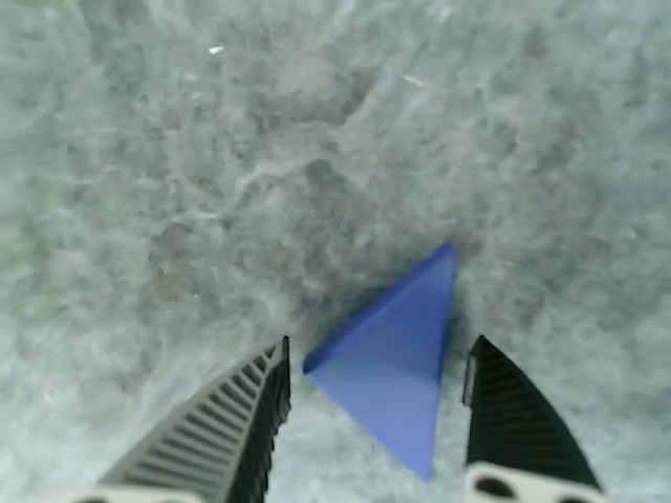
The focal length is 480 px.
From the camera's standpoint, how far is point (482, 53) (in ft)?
0.336

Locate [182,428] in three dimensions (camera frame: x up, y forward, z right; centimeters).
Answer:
(-3.2, 8.5, -2.5)

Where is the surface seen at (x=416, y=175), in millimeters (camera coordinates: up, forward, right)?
(17, 114, 22)

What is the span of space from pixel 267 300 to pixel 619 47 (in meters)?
0.101

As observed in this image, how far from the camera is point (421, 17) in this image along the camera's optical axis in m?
0.099

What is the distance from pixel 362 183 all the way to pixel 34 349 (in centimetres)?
10.7

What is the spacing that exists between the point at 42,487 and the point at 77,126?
0.415ft

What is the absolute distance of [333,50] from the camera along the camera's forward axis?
0.103 meters

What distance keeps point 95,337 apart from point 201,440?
0.231 ft

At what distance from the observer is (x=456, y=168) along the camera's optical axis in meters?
0.113

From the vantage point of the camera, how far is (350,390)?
12.3 cm

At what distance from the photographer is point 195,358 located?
0.138 m

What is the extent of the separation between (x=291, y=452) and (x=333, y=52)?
0.119 m

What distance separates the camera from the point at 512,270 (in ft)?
0.409

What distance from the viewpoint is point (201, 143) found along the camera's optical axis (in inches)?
4.44

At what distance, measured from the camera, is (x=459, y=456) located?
153mm

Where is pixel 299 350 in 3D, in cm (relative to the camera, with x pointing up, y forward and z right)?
(-3.0, 13.6, -0.7)
